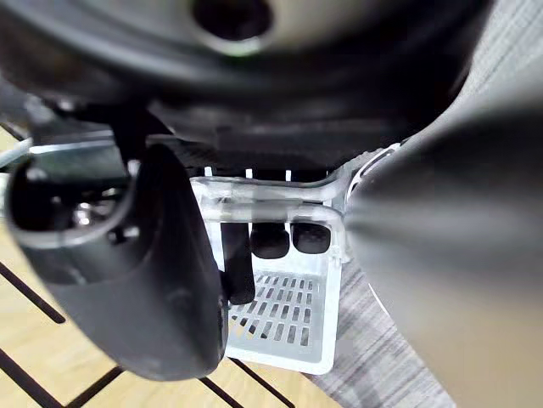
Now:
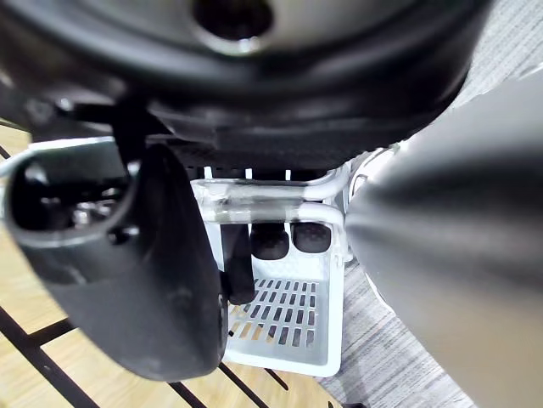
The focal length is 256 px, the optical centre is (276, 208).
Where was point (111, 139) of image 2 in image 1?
moved
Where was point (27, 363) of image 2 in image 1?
out of view
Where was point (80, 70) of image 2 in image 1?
on the gripper
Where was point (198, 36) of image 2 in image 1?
on the gripper
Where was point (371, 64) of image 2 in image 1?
on the gripper
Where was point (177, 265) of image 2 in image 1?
on the gripper
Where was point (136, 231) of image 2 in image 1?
on the gripper
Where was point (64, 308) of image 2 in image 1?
on the gripper
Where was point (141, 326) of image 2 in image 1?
on the gripper
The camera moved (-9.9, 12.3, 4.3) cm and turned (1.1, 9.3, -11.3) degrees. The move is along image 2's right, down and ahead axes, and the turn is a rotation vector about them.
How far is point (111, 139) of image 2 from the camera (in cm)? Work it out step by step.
Same point in image 1: it moved, so can't triangulate
Depth ≈ 5.2 cm
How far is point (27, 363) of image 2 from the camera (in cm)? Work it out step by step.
Same point in image 1: out of view, so can't triangulate
Depth ≈ 22.1 cm
